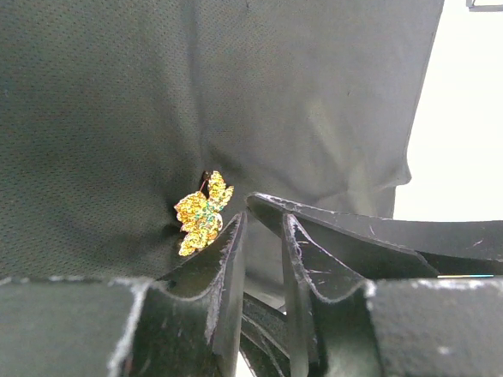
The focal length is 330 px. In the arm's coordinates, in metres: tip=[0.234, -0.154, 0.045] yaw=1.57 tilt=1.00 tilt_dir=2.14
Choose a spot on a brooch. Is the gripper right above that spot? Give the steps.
Brooch: at (200, 217)
Going straight down, the gripper lands at: (207, 191)
Offset right in the picture ≈ -0.007 m
Offset up in the picture ≈ -0.011 m
Picture right, in the arm's axes = (cos(yaw), sin(yaw)) = (cos(1.57), sin(1.57)) = (0.001, 1.000)
Picture up, in the arm's axes = (-sin(yaw), cos(yaw)) = (-1.000, 0.001)
Move = offset right × picture right + offset up × picture up = -0.007 × (0.001, 1.000) + (-0.011) × (-1.000, 0.001) = (0.011, -0.007) m
Target = tip + move = (0.234, -0.154) + (0.011, -0.007) = (0.245, -0.161) m
Distance to move = √(0.011² + (-0.007)²) = 0.013 m
Lined up (within 0.02 m)? 0.013 < 0.02, so yes
